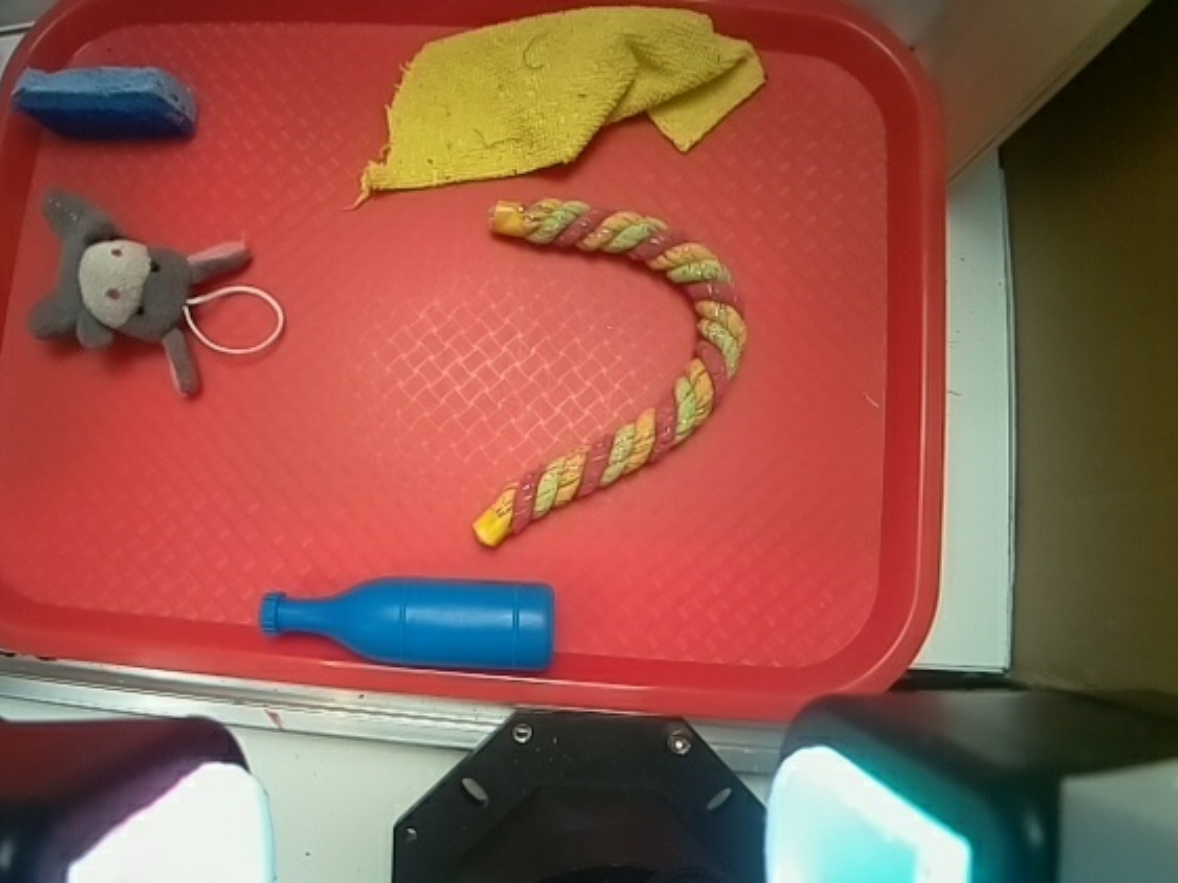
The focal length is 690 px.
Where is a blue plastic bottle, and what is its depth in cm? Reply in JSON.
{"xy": [417, 622], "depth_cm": 25.3}
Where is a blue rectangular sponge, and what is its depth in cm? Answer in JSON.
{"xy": [105, 99], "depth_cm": 27.9}
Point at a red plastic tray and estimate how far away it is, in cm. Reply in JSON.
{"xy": [919, 419], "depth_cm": 26.2}
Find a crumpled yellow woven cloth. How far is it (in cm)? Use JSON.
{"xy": [561, 95], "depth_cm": 27.1}
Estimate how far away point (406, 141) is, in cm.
29.0
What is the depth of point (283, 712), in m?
0.28
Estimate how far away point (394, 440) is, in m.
0.28
